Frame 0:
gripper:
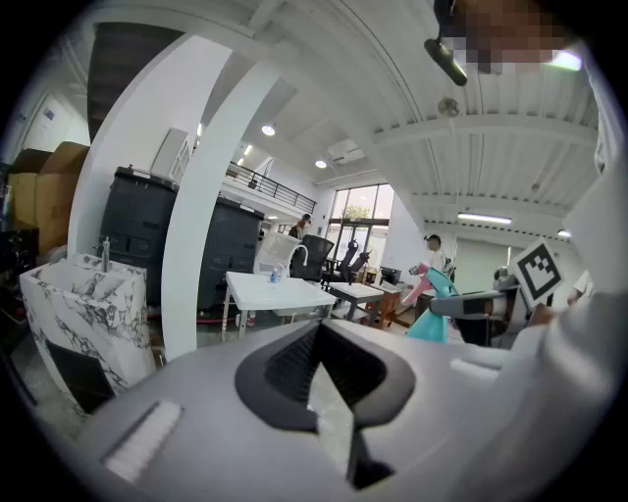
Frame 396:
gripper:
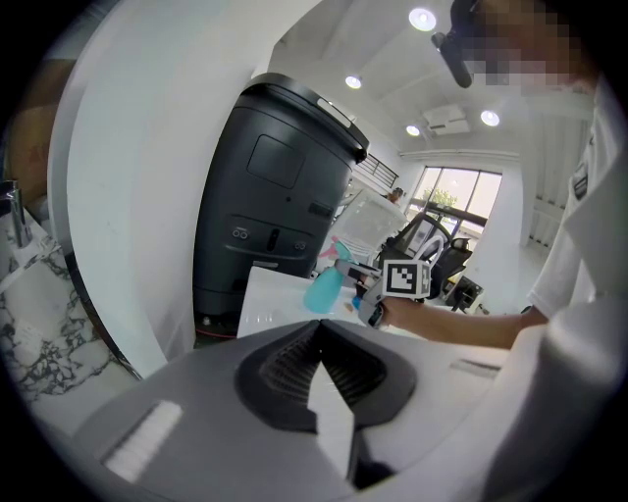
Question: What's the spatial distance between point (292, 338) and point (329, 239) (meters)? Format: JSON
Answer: {"estimate_m": 0.8}

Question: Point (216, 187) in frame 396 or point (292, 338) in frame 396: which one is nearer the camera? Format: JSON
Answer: {"estimate": "point (292, 338) in frame 396"}

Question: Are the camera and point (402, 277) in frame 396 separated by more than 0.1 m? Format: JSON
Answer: {"estimate": true}

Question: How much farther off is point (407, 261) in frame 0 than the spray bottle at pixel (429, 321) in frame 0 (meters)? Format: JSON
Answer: {"estimate_m": 4.4}

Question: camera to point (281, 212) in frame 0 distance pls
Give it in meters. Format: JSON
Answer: {"estimate_m": 6.8}

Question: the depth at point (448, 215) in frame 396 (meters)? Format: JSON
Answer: {"estimate_m": 4.1}

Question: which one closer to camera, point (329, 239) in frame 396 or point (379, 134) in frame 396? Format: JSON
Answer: {"estimate": "point (329, 239) in frame 396"}

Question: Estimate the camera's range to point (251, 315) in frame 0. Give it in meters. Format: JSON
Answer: {"estimate_m": 1.2}

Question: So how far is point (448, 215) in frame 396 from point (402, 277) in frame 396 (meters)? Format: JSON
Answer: {"estimate_m": 6.0}

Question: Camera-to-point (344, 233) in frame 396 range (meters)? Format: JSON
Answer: {"estimate_m": 0.9}

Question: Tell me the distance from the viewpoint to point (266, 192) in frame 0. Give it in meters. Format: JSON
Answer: {"estimate_m": 6.3}

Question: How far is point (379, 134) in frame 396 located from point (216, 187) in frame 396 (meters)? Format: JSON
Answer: {"estimate_m": 7.0}

